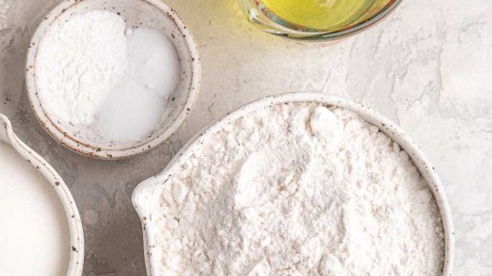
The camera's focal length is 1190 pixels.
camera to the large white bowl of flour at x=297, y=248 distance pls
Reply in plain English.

Looking through the camera, the large white bowl of flour at x=297, y=248 is about 59.2 centimetres away.

